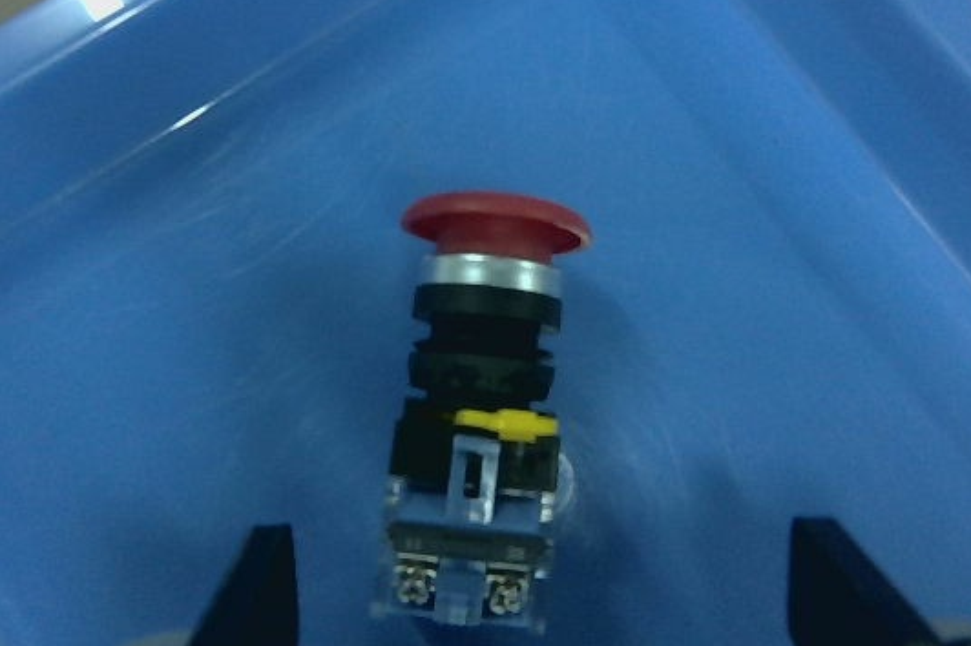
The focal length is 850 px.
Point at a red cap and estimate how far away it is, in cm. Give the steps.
Position in the image: (495, 223)
Opposite edges: (404, 216), (589, 234)
Size in pixels = √((589 - 404)² + (234 - 216)²) = 186 px
Real size ≈ 3.6 cm
Distance = focal length × real size / size in pixels = 850 × 3.6 / 186 = 16.5 cm
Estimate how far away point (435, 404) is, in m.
0.152
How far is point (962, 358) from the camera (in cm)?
18.7
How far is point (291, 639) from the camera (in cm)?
14.3
